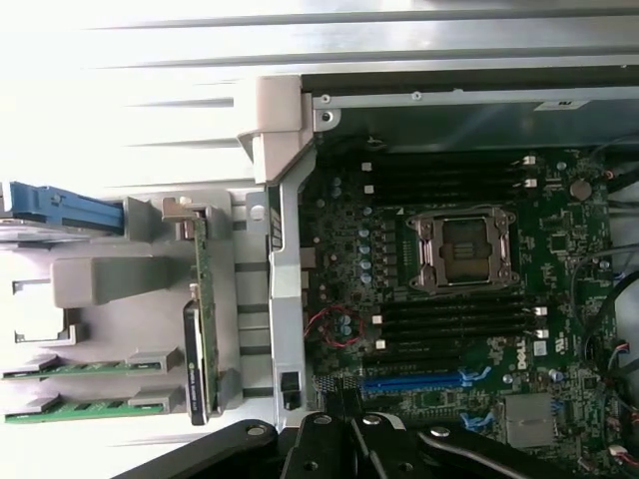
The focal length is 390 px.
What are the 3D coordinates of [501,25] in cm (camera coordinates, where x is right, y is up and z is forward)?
(18.3, 21.9, 38.9)

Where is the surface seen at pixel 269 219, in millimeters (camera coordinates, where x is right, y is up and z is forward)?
(-28, 14, 225)

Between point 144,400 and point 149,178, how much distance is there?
203 mm

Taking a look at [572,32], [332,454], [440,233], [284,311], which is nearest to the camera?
[332,454]

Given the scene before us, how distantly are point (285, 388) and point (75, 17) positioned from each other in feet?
1.328

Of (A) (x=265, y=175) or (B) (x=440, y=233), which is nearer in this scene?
(A) (x=265, y=175)

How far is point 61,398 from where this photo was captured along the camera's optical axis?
36.0 centimetres

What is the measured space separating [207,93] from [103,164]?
0.120 meters

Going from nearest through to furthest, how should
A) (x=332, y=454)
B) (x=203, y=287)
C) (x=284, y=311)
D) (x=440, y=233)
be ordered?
(x=332, y=454)
(x=284, y=311)
(x=203, y=287)
(x=440, y=233)

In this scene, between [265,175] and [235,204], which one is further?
[235,204]

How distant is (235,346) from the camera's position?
37.0 cm

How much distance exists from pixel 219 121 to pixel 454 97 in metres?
0.239

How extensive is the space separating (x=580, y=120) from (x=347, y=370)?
0.905 ft

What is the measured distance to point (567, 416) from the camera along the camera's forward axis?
14.24 inches

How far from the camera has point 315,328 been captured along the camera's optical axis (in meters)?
0.356

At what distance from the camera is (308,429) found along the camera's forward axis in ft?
0.330

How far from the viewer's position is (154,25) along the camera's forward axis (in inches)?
14.91

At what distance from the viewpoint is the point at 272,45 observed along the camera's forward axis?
0.381m

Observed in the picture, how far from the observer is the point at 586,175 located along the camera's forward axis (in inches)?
14.45

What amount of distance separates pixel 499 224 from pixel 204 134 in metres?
0.290

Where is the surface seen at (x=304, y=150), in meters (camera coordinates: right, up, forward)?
(-0.008, 0.052, 0.219)

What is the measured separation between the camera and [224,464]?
0.086 meters

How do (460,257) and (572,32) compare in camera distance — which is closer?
(460,257)
